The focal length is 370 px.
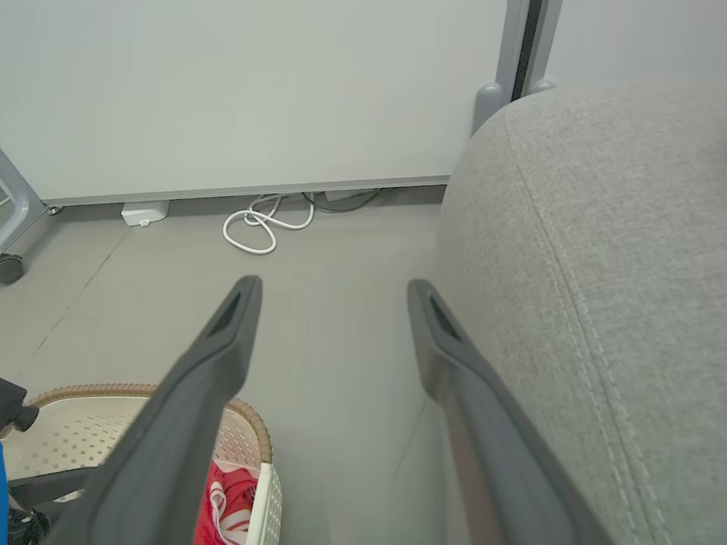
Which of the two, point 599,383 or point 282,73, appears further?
point 282,73

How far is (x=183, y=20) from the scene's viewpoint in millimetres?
509

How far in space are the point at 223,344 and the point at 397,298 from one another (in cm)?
53.5

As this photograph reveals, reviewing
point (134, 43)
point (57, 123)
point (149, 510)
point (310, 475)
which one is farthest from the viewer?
point (57, 123)

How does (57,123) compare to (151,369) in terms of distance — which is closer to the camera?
(151,369)

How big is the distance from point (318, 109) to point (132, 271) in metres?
0.469

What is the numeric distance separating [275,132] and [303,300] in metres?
0.299

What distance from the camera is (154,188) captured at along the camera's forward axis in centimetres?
73.1

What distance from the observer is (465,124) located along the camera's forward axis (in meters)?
0.624

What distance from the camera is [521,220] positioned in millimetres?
224

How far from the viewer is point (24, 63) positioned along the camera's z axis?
0.548 metres

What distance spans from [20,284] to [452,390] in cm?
93.8

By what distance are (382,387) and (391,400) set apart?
21mm

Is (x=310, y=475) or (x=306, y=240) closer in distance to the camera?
(x=310, y=475)

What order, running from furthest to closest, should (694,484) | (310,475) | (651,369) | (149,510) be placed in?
(310,475) → (651,369) → (694,484) → (149,510)

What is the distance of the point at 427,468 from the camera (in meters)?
0.434

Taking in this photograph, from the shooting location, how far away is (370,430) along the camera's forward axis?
46.6 cm

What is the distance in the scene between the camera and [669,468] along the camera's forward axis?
0.392ft

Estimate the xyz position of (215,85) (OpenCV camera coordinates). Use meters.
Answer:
(-0.240, -0.304, 0.579)

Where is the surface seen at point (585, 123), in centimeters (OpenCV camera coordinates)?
(14.7, -9.9, 25.2)

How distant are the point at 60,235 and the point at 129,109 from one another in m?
0.394

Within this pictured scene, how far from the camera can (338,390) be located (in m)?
0.504

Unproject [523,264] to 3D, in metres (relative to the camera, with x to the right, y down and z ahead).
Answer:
(0.086, -0.004, 0.206)
